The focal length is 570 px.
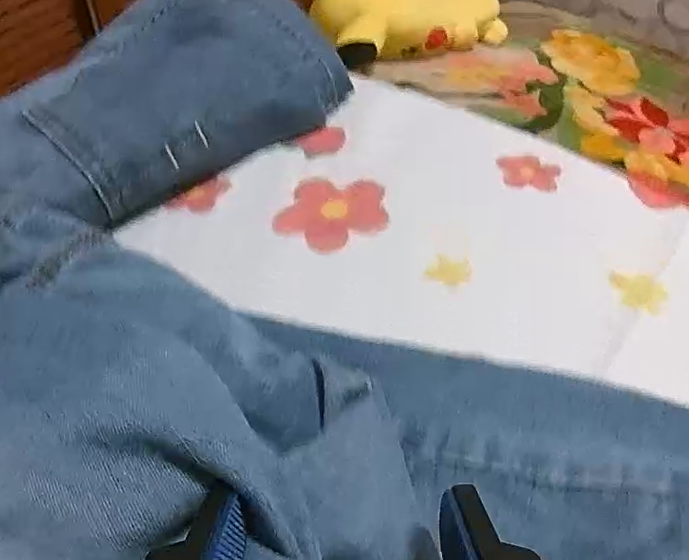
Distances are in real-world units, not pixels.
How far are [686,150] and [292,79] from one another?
0.791 meters

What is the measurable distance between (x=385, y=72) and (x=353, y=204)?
0.706m

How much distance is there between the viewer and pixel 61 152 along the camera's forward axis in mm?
283

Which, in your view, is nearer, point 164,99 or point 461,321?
point 461,321

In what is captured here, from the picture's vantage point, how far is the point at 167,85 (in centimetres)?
31.8

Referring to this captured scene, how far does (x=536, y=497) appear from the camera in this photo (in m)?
0.144

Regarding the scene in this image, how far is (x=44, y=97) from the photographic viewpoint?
31.2 centimetres

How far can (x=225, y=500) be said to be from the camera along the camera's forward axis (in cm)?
10.8

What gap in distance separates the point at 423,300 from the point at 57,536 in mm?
175

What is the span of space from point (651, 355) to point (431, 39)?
866 mm

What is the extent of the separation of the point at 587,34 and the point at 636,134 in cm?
38.4

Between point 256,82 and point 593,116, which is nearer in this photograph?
point 256,82

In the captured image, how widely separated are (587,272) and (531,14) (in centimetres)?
115.4

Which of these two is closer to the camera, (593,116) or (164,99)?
(164,99)

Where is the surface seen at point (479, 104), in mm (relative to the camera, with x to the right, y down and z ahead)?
(212, -283, 875)

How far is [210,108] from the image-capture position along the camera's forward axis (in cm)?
30.8

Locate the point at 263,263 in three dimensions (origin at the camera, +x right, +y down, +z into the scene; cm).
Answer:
(-3.7, -0.8, 26.7)

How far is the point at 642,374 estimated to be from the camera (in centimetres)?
20.9

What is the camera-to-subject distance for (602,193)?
294 mm

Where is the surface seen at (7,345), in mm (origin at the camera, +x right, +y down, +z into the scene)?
(-96, 16, 144)

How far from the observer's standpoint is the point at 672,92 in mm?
964

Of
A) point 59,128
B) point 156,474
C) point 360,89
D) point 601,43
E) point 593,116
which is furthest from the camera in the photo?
point 601,43

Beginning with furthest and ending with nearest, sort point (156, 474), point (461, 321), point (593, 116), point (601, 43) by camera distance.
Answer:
point (601, 43) > point (593, 116) > point (461, 321) > point (156, 474)
